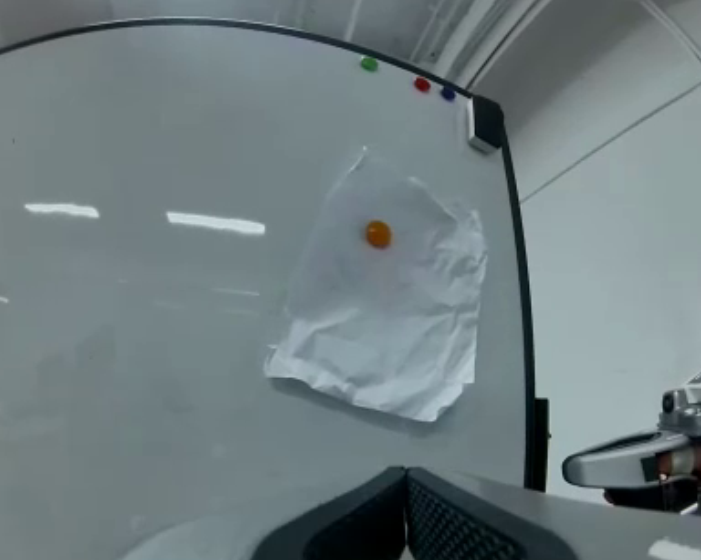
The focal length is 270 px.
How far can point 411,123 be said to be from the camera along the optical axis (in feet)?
1.37

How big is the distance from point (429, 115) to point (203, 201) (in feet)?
1.21

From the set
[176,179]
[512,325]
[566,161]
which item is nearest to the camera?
[176,179]

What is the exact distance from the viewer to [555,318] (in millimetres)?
1082

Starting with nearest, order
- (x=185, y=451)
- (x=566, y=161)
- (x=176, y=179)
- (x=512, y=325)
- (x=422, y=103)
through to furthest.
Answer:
1. (x=185, y=451)
2. (x=176, y=179)
3. (x=512, y=325)
4. (x=422, y=103)
5. (x=566, y=161)

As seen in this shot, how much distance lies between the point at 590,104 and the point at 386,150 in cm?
149.0

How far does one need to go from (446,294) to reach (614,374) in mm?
1035

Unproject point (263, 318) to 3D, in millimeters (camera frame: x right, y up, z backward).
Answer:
(-87, -36, -273)

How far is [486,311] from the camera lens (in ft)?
1.13

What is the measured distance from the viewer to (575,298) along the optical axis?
3.260 ft

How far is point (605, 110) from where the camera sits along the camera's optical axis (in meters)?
0.92

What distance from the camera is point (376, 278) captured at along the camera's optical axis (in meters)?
0.31

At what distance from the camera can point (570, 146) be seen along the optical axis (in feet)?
3.73

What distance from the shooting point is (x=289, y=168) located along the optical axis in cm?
33.4

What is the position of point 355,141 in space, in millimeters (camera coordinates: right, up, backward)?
(2, 190, -372)

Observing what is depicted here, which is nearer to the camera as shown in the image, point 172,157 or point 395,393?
point 395,393

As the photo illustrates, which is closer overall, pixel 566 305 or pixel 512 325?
pixel 512 325

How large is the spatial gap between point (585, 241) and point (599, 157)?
42.2 centimetres

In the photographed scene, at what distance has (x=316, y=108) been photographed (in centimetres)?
37.5

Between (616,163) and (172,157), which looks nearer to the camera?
(172,157)

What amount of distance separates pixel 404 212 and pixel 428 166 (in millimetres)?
101

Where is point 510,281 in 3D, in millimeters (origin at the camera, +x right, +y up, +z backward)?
(239, 4, -374)

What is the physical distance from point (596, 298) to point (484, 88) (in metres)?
2.11
